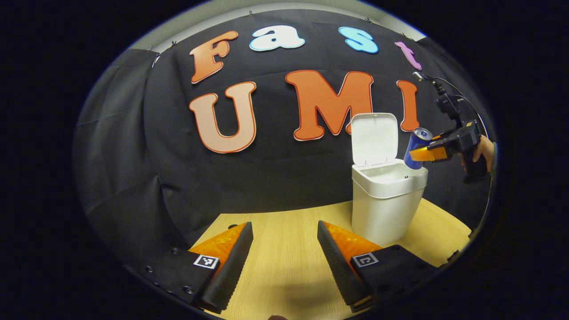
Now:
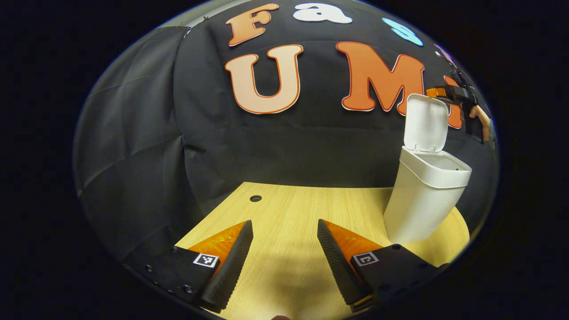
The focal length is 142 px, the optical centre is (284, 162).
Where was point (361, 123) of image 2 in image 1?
[314, 149]
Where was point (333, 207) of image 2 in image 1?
[304, 225]
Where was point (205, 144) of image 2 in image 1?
[179, 182]
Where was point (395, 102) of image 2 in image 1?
[343, 124]
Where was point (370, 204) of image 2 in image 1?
[338, 218]
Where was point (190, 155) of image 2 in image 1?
[168, 194]
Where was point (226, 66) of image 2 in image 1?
[190, 106]
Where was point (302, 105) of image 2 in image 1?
[260, 141]
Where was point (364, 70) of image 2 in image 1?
[311, 99]
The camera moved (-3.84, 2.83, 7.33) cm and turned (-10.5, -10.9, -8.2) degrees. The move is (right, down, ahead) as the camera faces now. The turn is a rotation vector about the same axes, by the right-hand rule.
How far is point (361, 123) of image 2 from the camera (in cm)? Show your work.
Match in image 1: (314, 149)
Lens distortion: too large to triangulate
Depth ≈ 43.1 cm
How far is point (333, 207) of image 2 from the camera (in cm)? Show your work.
Match in image 1: (304, 225)
Lens distortion: too large to triangulate
Depth ≈ 50.6 cm
